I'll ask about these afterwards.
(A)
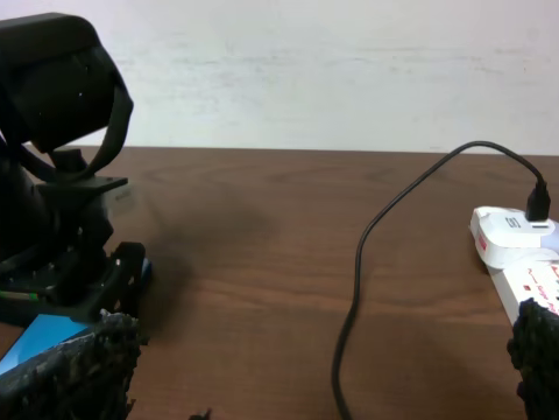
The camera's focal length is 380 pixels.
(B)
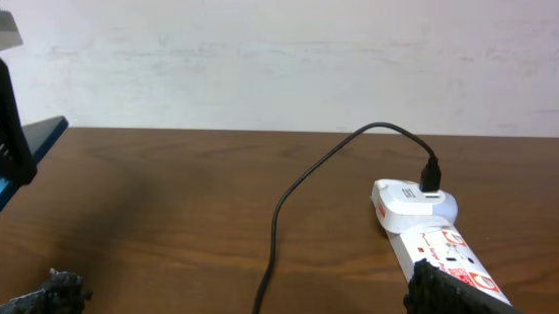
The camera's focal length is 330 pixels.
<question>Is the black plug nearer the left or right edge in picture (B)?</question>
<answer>right</answer>
